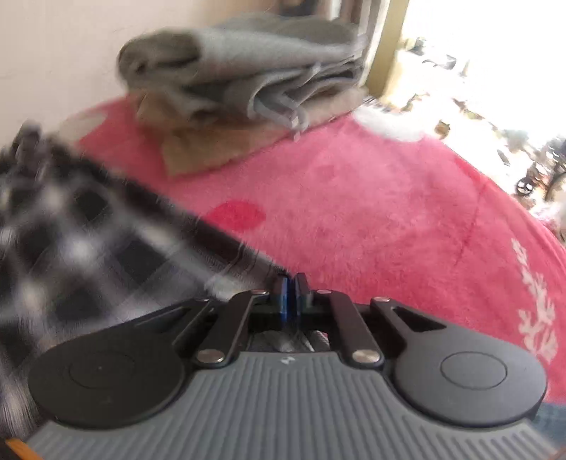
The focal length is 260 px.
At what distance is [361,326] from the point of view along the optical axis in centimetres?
7.4

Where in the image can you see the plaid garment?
[105,247]

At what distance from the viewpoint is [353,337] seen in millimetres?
68

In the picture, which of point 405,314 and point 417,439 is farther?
point 405,314

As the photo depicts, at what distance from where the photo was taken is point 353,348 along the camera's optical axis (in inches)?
2.47

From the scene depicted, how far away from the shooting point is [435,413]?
3.8cm

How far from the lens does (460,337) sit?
0.06 meters

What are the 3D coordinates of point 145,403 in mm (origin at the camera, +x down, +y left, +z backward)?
(35, 30, -41)

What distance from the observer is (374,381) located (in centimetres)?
5.1

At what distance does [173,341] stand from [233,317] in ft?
0.07

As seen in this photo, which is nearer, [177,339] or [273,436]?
[273,436]

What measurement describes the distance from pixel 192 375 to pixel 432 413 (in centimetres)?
5.4

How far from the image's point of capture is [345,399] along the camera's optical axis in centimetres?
4.7

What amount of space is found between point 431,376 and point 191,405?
0.175 feet

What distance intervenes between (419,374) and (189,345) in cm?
6.4

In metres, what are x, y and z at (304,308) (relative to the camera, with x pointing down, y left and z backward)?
(0.028, -0.006, -0.099)

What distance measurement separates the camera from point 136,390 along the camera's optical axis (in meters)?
0.04

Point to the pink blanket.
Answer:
(371, 212)

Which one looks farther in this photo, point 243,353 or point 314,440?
point 243,353
